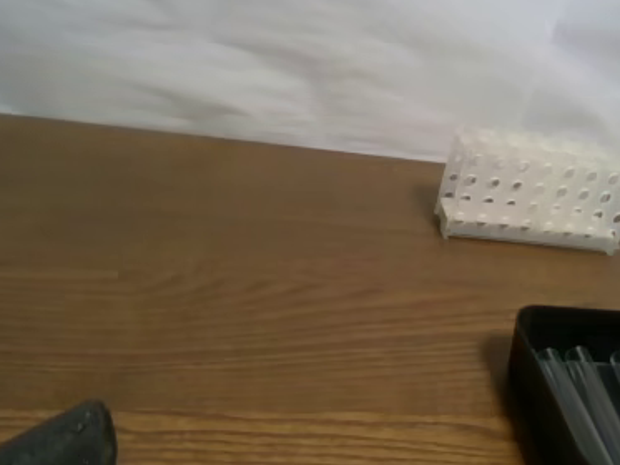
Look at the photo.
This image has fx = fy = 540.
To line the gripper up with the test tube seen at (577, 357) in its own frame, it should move 5.3 inches right and 6.5 inches down.
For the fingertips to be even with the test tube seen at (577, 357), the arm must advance 9.0 inches.
